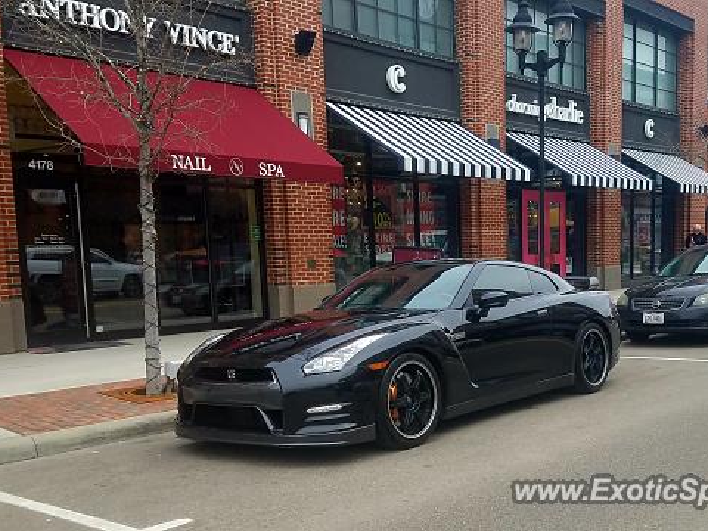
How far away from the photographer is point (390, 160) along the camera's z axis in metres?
15.0

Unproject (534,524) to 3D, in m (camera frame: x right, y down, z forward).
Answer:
(1.00, 1.43, 4.20)

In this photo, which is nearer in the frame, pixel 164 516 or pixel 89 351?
pixel 164 516

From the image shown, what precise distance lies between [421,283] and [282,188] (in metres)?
6.29

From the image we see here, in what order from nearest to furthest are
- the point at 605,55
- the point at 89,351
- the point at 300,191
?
1. the point at 89,351
2. the point at 300,191
3. the point at 605,55

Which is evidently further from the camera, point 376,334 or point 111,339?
point 111,339

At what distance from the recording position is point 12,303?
1002 cm

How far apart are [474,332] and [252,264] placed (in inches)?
284

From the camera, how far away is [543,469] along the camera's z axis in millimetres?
5158

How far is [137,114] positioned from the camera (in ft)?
25.5

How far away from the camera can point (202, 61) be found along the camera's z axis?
11882 millimetres

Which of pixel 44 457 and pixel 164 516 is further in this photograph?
pixel 44 457

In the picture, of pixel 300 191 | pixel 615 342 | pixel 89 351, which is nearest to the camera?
pixel 615 342

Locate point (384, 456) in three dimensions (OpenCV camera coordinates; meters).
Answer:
(0.22, 1.39, 5.60)

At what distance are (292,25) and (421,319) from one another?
812 cm

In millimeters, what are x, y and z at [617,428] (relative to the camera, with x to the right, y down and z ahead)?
(2166, 1342, 6205)

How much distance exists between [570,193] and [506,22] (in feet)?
17.1

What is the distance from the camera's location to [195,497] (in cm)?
488

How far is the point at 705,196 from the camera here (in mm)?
25053

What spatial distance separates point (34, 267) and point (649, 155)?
687 inches

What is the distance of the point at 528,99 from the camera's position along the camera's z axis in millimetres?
17984

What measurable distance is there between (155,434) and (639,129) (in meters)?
19.3

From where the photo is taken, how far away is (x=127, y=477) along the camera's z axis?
17.9ft
